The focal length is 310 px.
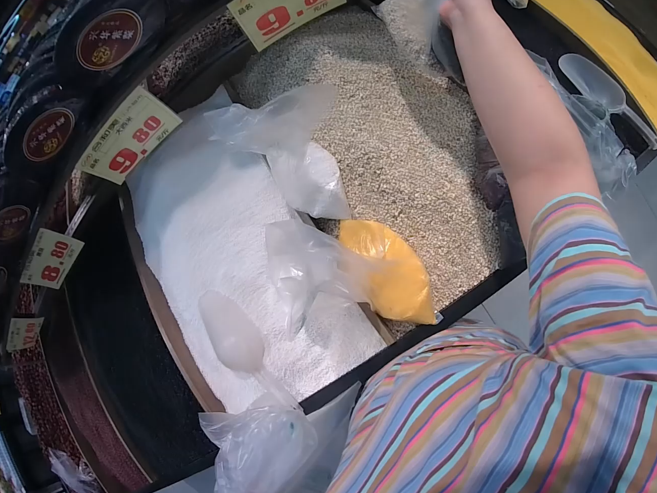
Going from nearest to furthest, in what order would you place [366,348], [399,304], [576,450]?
[576,450] < [399,304] < [366,348]

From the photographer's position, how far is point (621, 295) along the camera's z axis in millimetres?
129

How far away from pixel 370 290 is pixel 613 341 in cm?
37.1

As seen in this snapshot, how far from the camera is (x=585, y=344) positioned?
134 millimetres

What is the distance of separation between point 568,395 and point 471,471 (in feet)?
0.267

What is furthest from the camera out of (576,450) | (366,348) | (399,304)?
(366,348)

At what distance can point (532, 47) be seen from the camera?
0.474m

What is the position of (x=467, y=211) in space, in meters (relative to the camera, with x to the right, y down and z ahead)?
(0.222, -0.060, 0.465)

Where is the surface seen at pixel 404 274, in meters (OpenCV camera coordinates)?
(0.115, 0.042, 0.465)

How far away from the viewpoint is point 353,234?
20.38 inches

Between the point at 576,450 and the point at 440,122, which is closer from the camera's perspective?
the point at 576,450

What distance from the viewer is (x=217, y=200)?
587 mm

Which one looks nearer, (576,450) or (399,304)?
(576,450)

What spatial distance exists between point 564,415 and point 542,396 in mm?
23

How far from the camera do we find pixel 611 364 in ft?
0.359

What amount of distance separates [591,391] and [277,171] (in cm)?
43.0

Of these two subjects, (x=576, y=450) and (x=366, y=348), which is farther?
(x=366, y=348)

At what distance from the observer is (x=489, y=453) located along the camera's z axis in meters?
0.145

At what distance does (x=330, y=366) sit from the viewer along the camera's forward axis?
1.736 ft

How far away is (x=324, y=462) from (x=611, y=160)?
0.580m

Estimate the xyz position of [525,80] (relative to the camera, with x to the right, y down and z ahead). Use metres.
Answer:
(0.182, -0.174, 0.231)

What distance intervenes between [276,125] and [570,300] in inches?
13.41

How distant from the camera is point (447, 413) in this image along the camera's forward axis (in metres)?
0.211
